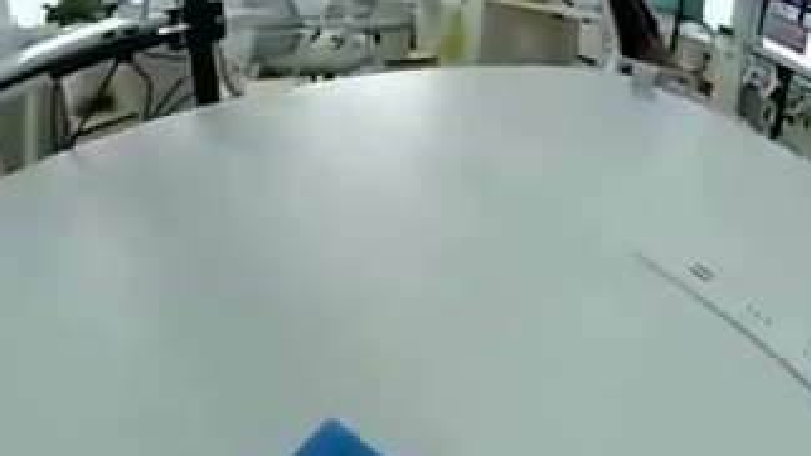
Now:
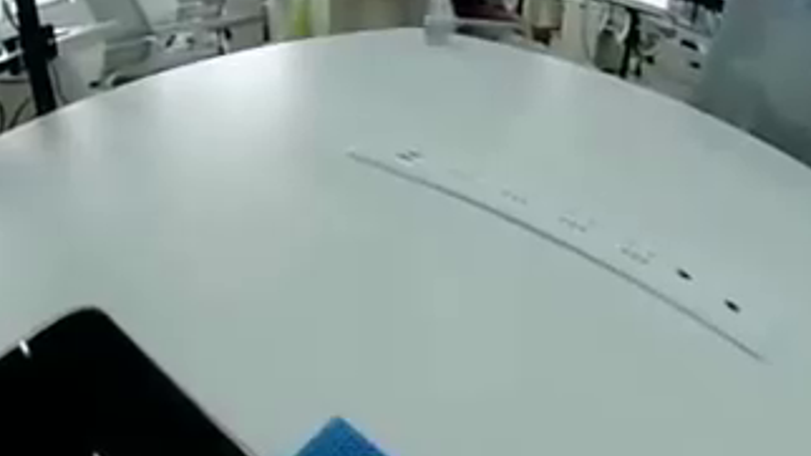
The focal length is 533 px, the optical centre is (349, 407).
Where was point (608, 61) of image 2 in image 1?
[754, 118]
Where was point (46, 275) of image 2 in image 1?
[263, 377]
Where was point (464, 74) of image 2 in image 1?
[692, 148]
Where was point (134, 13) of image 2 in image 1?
[285, 4]
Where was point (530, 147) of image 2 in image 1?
[796, 277]
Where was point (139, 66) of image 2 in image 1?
[288, 59]
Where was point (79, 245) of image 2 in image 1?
[307, 332]
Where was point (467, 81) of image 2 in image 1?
[699, 160]
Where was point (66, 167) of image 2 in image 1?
[259, 188]
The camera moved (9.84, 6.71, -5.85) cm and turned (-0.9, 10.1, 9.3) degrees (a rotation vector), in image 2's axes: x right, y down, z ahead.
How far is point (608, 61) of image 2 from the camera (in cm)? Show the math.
In image 1: (754, 118)
Lens distortion: too large to triangulate
Estimated depth ≈ 369.7 cm
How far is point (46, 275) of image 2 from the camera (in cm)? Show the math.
In image 1: (263, 377)
Lens distortion: too large to triangulate
Estimated depth ≈ 25.8 cm
